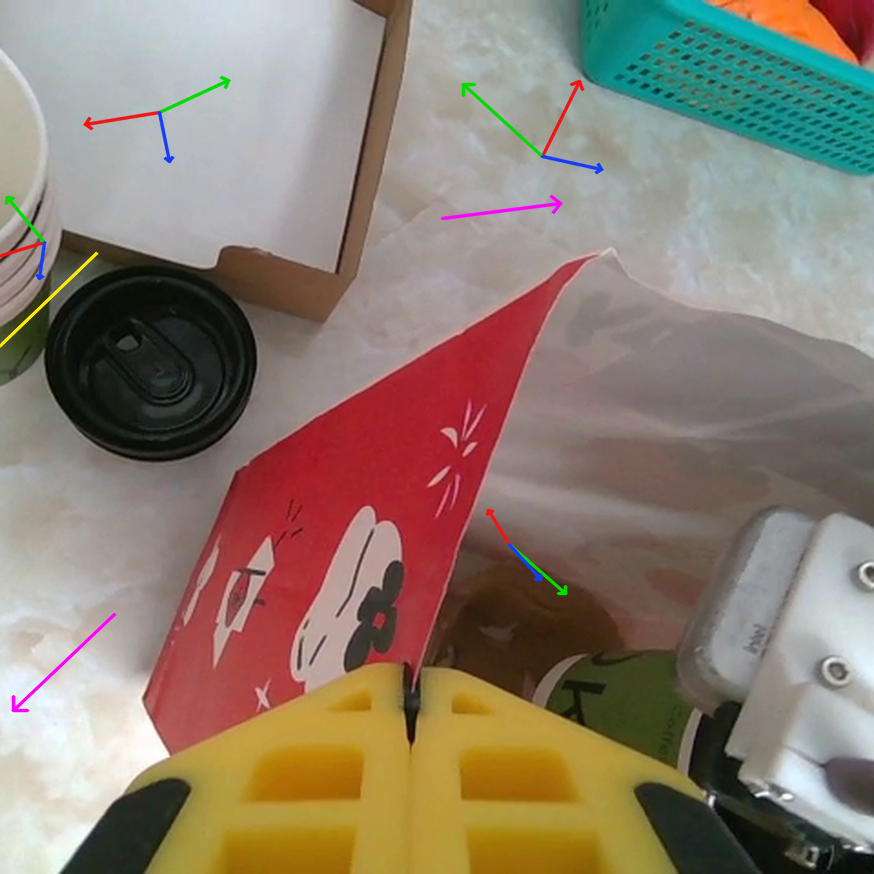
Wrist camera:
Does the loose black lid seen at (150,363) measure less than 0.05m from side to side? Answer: no
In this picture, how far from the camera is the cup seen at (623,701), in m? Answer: 0.231m
